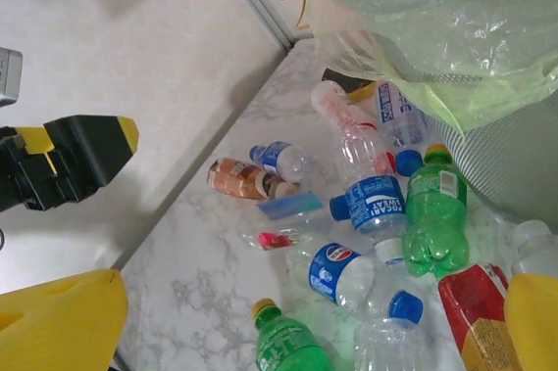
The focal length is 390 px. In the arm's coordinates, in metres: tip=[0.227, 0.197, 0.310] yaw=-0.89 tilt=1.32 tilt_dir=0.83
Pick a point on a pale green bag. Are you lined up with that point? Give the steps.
Pale green bag: pixel (471, 31)
Going straight down, the gripper lands: below the picture
Gap right in the picture ≈ 0.067 m
Gap up in the picture ≈ 0.122 m
Picture right, in the arm's axes = (cos(yaw), sin(yaw)) = (cos(-0.89), sin(-0.89)) = (0.629, -0.777)
Picture up, in the arm's axes = (-sin(yaw), cos(yaw)) = (0.777, 0.629)
Move = gap right × picture right + gap up × picture up = 0.067 × (0.629, -0.777) + 0.122 × (0.777, 0.629) = (0.137, 0.025) m
Target = tip + move = (0.227, 0.197) + (0.137, 0.025) = (0.364, 0.222) m
Distance to move = √(0.137² + 0.025²) = 0.139 m
Lined up (within 0.02 m)? 0.139 ≥ 0.02, so no
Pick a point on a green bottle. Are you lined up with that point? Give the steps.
Green bottle: pixel (435, 218)
Going straight down, the gripper lands: below the picture
Gap right in the picture ≈ -0.009 m
Gap up in the picture ≈ 0.182 m
Picture right, in the arm's axes = (cos(yaw), sin(yaw)) = (cos(-0.89), sin(-0.89)) = (0.629, -0.777)
Picture up, in the arm's axes = (-sin(yaw), cos(yaw)) = (0.777, 0.629)
Move = gap right × picture right + gap up × picture up = -0.009 × (0.629, -0.777) + 0.182 × (0.777, 0.629) = (0.136, 0.121) m
Target = tip + move = (0.227, 0.197) + (0.136, 0.121) = (0.363, 0.318) m
Distance to move = √(0.136² + 0.121²) = 0.182 m
Lined up (within 0.02 m)? 0.182 ≥ 0.02, so no
